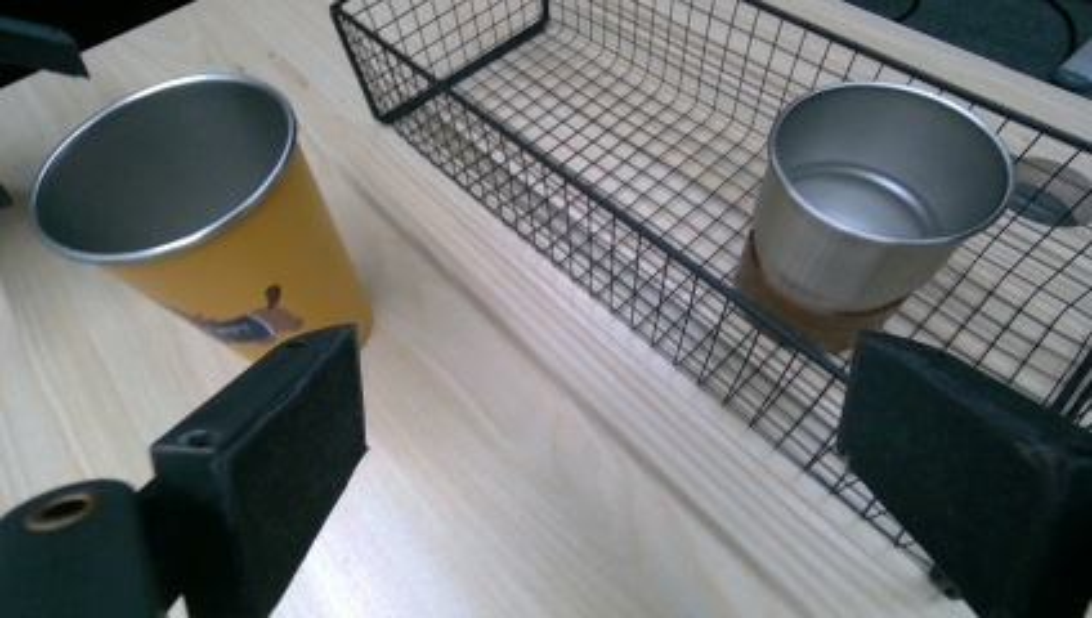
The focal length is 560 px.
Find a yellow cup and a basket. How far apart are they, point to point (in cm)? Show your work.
Yellow cup: pixel (176, 199), depth ≈ 22.5 cm
Basket: pixel (588, 109), depth ≈ 34.3 cm
Difference across the image ≈ 19.3 cm
Depth difference = 34.3 - 22.5 = 11.8 cm
Distance = sqrt(difference across the image^2 + depth difference^2) = sqrt(19.3^2 + 11.8^2) = 22.6 cm
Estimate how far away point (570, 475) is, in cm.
22.8
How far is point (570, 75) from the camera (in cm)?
36.0
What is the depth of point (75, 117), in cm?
38.2
